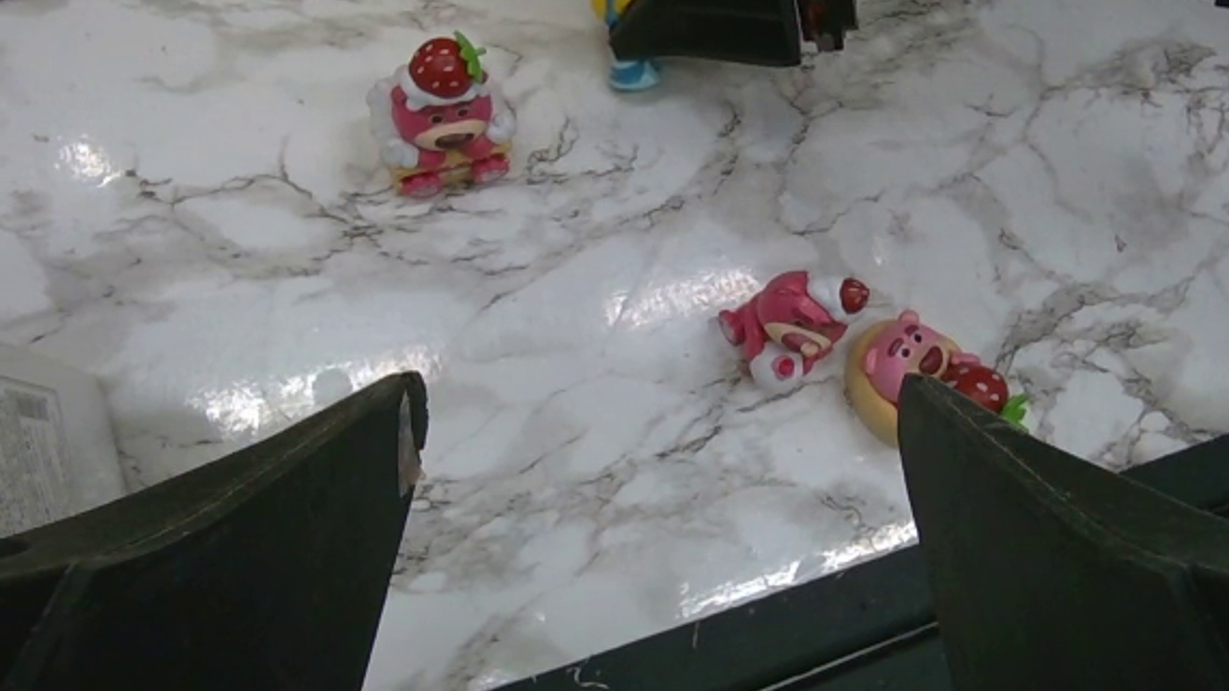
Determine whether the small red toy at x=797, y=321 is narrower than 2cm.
no
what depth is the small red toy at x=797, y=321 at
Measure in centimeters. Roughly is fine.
roughly 33cm
